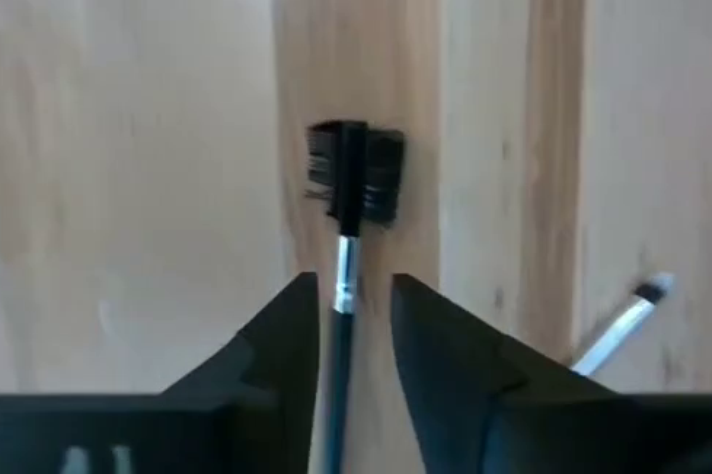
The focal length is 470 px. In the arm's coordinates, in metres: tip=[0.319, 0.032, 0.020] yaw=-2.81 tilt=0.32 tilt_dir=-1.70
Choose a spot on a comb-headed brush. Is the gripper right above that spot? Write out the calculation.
Comb-headed brush: at (347, 227)
Where the gripper would land: (348, 284)
Error right in the picture: about -0.001 m
Error up in the picture: about 0.015 m
Picture right, in the arm's axes = (cos(yaw), sin(yaw)) = (cos(-2.81), sin(-2.81)) = (-0.946, -0.326)
Picture up, in the arm's axes = (-sin(yaw), cos(yaw)) = (0.326, -0.946)
Move = error right * picture right + error up * picture up = -0.001 * (-0.946, -0.326) + 0.015 * (0.326, -0.946) = (0.006, -0.014) m
New position = tip + move = (0.319, 0.032) + (0.006, -0.014) = (0.325, 0.018) m
Distance to move = sqrt(0.006^2 + (-0.014)^2) = 0.015 m
Lined up (within 0.02 m)? 0.015 < 0.02, so yes
